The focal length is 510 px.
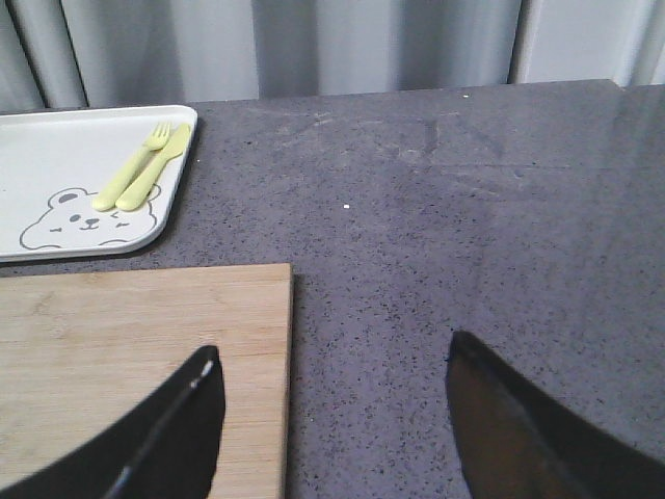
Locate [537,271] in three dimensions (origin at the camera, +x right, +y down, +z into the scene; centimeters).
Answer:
(15.9, 2.6, 39.2)

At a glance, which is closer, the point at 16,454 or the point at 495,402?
the point at 495,402

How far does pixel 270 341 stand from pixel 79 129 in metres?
0.425

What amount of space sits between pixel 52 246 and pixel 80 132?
8.50 inches

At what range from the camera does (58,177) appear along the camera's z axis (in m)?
0.525

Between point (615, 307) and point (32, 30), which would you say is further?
point (32, 30)

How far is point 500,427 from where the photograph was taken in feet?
0.273

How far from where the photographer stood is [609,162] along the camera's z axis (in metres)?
0.508

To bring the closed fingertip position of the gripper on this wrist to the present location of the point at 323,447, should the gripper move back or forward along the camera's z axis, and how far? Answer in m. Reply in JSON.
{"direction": "forward", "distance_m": 0.172}

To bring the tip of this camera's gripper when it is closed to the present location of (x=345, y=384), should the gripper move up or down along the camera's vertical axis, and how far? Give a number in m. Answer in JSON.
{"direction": "down", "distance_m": 0.059}

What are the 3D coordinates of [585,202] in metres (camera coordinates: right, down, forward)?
(0.228, -0.032, 0.459)

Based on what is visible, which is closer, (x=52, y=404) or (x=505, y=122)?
(x=52, y=404)

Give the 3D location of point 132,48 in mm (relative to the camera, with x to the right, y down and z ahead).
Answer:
(-251, -241, 658)

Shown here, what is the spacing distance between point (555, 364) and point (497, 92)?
421 mm

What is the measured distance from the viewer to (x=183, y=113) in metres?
0.615

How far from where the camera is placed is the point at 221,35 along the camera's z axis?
2.119 ft

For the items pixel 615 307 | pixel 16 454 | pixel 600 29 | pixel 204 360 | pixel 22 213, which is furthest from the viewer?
pixel 600 29

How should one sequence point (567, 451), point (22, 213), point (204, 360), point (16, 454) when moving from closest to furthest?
point (567, 451) < point (204, 360) < point (16, 454) < point (22, 213)

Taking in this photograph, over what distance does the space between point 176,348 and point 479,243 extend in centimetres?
24.8

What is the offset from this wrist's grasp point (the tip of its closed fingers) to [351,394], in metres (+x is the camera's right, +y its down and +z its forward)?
(0.011, 0.064, 0.198)

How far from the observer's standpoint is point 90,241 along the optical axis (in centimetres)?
43.9

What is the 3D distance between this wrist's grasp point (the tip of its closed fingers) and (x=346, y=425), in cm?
19.7

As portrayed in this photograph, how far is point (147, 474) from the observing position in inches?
2.75

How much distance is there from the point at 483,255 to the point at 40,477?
1.243 feet

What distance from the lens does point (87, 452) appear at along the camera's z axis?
74 mm

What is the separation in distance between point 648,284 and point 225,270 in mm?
311

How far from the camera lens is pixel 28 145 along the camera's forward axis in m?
0.581
